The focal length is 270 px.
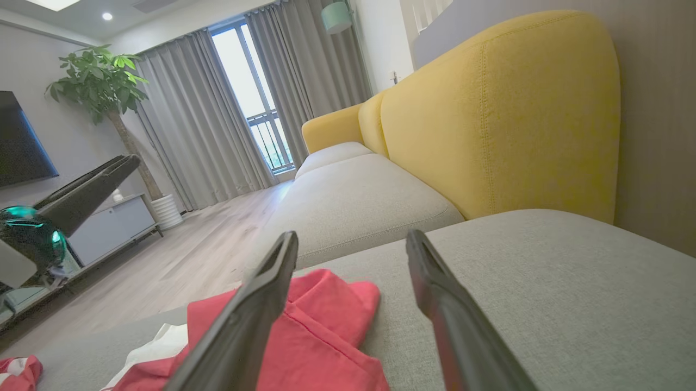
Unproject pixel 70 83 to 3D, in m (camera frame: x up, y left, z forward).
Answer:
(1.229, 2.560, 2.319)

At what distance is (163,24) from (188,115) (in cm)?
102.1

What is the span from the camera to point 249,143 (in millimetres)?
3527

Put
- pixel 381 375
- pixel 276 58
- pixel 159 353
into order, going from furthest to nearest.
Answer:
pixel 276 58, pixel 159 353, pixel 381 375

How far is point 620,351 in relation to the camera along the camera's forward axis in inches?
7.72

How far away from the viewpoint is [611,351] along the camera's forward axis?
0.198 metres

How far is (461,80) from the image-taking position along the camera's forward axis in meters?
0.532

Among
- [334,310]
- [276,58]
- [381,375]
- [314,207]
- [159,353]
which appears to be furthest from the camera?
[276,58]

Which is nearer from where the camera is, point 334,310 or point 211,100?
point 334,310

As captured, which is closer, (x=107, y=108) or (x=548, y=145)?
(x=548, y=145)

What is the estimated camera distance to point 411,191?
73.5cm

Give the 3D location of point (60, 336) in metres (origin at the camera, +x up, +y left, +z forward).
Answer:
(-0.628, 1.518, 1.323)

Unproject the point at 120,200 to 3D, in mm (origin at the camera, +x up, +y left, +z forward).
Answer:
(149, 2041, 2340)

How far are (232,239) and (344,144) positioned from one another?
50.54 inches

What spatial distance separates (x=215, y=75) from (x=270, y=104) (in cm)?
71.4

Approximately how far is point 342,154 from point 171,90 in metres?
2.813

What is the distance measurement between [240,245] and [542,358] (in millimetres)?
1840

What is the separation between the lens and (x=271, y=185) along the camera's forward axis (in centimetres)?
371.2

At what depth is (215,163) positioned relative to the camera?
357.9 cm

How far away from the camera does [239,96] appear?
11.440 ft

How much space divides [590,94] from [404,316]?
550mm

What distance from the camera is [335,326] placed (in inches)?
10.21

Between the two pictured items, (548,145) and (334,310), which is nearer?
(334,310)
